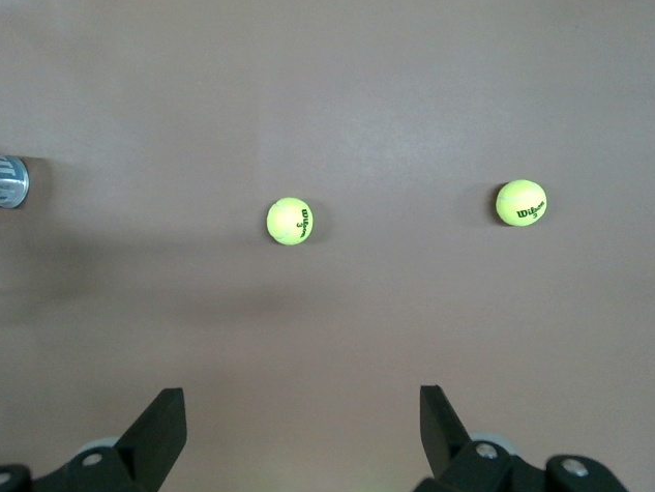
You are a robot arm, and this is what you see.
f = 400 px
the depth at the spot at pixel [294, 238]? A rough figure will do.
57 cm

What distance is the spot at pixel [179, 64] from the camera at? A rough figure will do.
58 cm

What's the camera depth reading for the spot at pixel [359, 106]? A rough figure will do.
60 cm

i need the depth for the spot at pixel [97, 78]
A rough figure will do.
59 cm

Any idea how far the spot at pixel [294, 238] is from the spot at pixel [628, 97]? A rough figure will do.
54 cm

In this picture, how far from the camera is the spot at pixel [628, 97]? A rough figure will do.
60 cm

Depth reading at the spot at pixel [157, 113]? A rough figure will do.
59 cm

